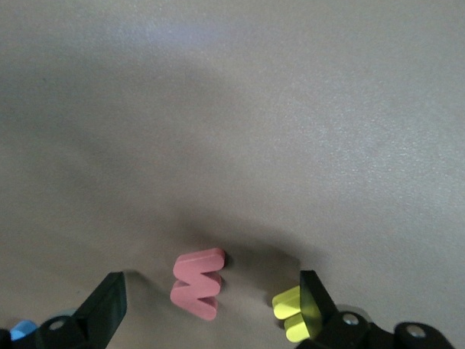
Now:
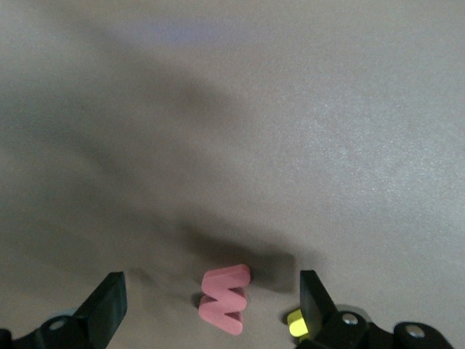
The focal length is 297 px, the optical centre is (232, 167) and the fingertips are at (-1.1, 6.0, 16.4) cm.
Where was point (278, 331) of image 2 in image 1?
[255, 316]
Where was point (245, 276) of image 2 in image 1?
[218, 260]
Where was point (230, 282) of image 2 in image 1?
[203, 266]
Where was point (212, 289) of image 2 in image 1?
[184, 274]
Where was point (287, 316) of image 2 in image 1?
[268, 302]
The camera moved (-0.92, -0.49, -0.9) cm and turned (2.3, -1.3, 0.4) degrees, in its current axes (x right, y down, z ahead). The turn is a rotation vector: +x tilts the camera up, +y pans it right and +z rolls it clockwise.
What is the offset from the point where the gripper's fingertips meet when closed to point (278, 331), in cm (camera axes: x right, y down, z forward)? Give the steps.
Same point in image 1: (255, 316)
Lens distortion: small
With the camera's turn undone = (255, 316) rotated by (-2.3, 1.3, -0.4) degrees = (263, 331)
Shift in x = 263 - 278 = -15 px
Pixels from centre = 263 - 232 = 31 px
Depth = (focal length * move right - pixels from centre * move ahead) / shift = (297 * (-0.92) - 31 * (-0.9)) / (-15) = (-273.24 - (-27.9)) / (-15) = -245.34 / (-15) = 16.4 cm
Right of the camera = (x - centre x) * depth / focal length = (278 - 232) * 16.4 / 297 = 2.5 cm
Down from the camera = (y - centre y) * depth / focal length = (331 - 167) * 16.4 / 297 = 9.1 cm
Offset = (right, down, depth) - fingertips = (2.5, 9.1, 16.4) - (-1.1, 6.0, 16.4) = (3.6, 3.1, 0.0) cm
Would the fingertips close on that exact spot? no
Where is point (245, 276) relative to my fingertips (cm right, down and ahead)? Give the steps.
Same point in image 1: (218, 260)
Lens distortion: small
With the camera's turn undone = (218, 260) rotated by (-2.3, 1.3, -0.4) degrees = (225, 273)
Shift in x = 225 - 245 = -20 px
Pixels from centre = 225 - 232 = -7 px
Depth = (focal length * move right - pixels from centre * move ahead) / shift = (297 * (-0.92) - (-7) * (-0.9)) / (-20) = (-273.24 - 6.3) / (-20) = -279.54 / (-20) = 14.0 cm
Right of the camera = (x - centre x) * depth / focal length = (245 - 232) * 14.0 / 297 = 0.6 cm
Down from the camera = (y - centre y) * depth / focal length = (276 - 167) * 14.0 / 297 = 5.1 cm
Offset = (right, down, depth) - fingertips = (0.6, 5.1, 14.0) - (-1.1, 6.0, 16.4) = (1.7, -0.9, -2.4) cm
Would the fingertips close on that exact spot? maybe
